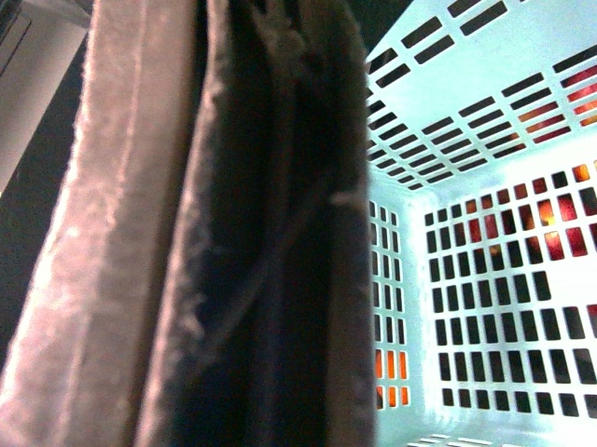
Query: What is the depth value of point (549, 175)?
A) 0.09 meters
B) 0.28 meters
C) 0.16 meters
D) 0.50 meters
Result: B)
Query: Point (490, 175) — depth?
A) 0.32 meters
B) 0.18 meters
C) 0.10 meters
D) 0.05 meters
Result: A)
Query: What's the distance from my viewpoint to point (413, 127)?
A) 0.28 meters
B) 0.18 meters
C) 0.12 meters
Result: A)
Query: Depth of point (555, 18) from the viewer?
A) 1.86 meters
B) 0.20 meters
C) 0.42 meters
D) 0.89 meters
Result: B)
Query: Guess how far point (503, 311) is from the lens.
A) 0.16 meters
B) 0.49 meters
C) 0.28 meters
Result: C)
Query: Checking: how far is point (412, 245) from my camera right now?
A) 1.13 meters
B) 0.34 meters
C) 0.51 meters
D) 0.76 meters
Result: B)
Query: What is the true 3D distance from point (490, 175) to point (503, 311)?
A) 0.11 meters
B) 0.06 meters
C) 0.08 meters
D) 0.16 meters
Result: A)
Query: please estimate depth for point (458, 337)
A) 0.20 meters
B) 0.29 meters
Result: B)
